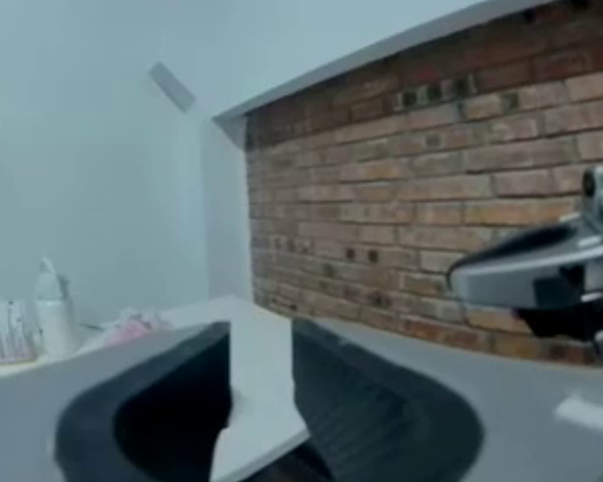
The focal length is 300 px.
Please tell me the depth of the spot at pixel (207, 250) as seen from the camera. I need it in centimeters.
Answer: 109.8 centimeters
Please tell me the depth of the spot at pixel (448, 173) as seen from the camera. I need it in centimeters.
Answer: 66.6 centimeters
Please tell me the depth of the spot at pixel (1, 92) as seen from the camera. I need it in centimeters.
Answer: 61.4 centimeters
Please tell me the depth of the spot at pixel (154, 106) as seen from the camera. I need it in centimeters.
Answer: 100.7 centimeters
